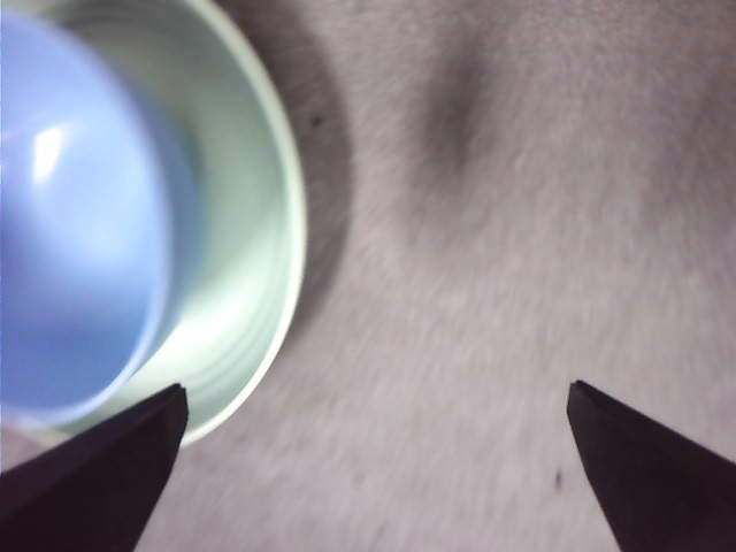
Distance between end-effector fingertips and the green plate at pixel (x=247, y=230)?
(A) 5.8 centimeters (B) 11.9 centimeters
B
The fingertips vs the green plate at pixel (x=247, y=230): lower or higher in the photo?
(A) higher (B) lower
B
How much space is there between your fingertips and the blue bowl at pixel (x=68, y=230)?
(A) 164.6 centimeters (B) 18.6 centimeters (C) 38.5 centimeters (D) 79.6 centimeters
B
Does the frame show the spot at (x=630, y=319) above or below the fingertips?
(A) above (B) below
A
